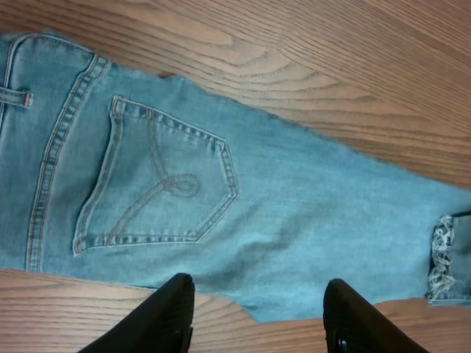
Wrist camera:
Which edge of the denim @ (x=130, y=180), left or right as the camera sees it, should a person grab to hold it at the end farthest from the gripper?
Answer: left
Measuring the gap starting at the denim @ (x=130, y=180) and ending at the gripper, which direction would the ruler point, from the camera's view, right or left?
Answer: right
